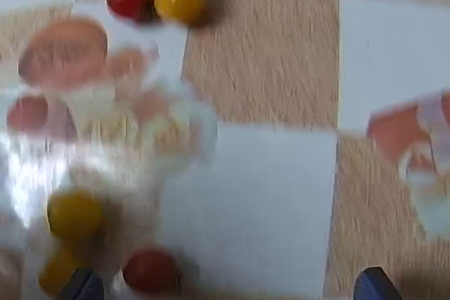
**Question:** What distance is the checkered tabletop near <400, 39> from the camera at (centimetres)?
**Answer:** Roughly 15.2 centimetres from the viewpoint.

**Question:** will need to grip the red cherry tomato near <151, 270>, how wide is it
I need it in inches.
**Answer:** Close to 0.9 inches.

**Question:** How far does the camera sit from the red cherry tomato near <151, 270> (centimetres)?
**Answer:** Approximately 13.8 centimetres.

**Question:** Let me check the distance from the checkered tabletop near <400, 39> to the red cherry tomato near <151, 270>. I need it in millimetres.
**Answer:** Around 136 millimetres.

